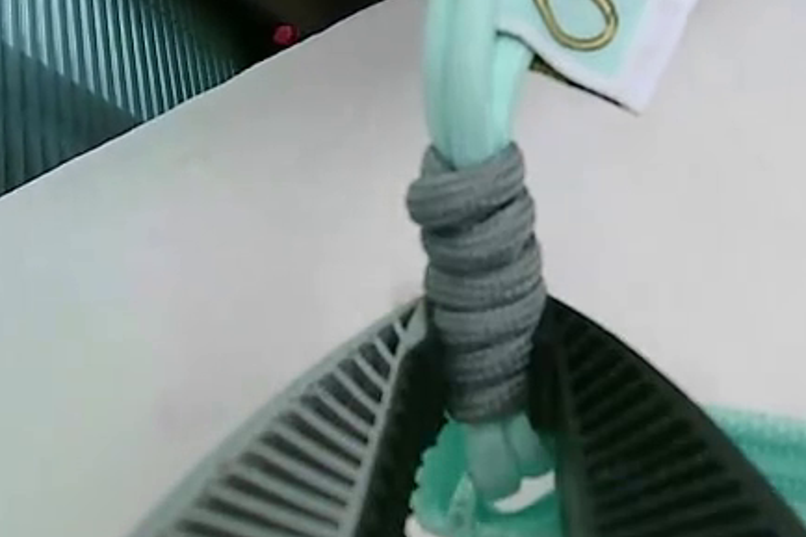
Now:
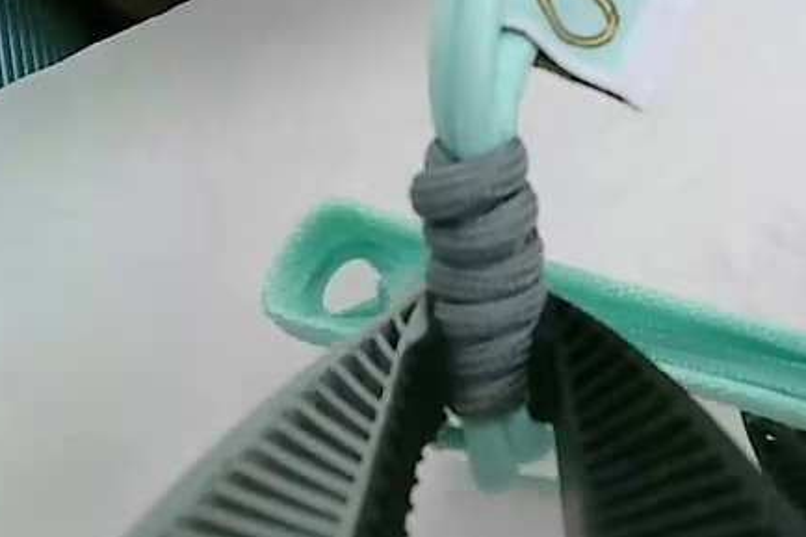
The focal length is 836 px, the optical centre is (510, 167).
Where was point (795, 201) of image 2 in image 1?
out of view
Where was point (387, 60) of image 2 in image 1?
hidden
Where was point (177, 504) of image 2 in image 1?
on the gripper
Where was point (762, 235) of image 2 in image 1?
out of view
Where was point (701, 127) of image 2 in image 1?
out of view
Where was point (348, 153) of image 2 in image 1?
hidden
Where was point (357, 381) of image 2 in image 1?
on the gripper
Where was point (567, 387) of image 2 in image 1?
on the gripper
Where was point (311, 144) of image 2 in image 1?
hidden
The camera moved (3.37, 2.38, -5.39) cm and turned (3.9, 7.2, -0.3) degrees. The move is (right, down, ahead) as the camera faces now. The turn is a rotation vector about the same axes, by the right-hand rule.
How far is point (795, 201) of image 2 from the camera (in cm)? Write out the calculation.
Match in image 1: out of view, so can't triangulate
Depth by eye ≈ 37.5 cm
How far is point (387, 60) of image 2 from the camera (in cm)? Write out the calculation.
Match in image 1: hidden, so can't triangulate
Depth by eye ≈ 45.3 cm
